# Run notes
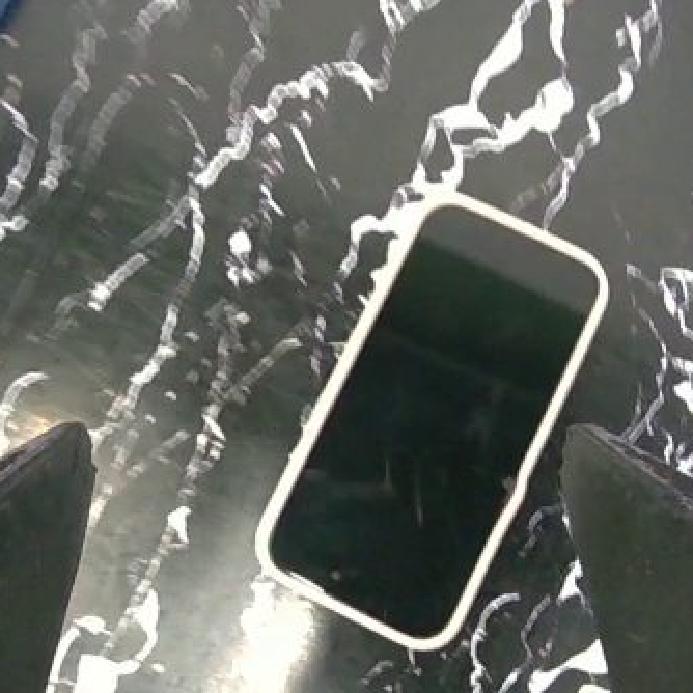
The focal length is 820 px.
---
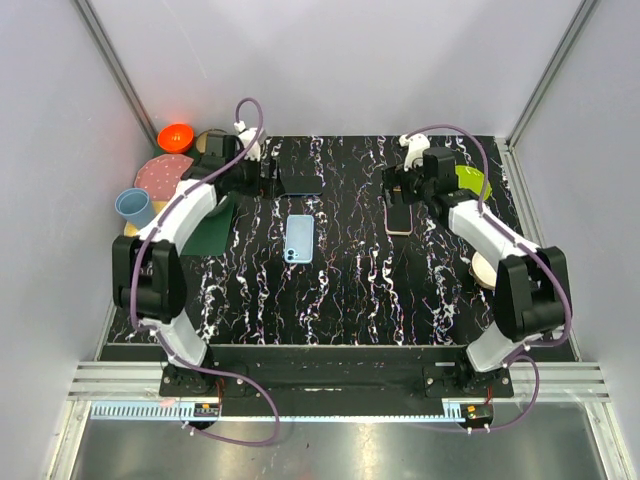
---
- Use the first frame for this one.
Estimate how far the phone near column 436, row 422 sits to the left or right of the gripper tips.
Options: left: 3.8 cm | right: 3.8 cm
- right: 3.8 cm
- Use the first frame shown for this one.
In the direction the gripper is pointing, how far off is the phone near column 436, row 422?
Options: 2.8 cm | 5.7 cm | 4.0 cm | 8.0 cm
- 8.0 cm
